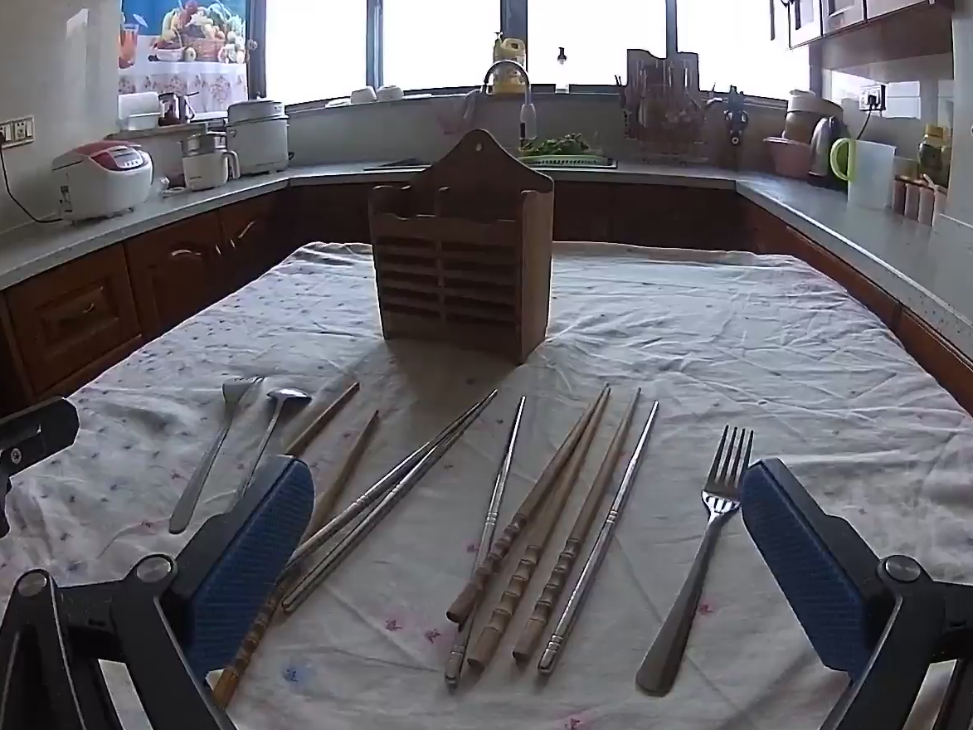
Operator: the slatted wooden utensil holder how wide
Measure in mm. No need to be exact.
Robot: approx. 159 mm
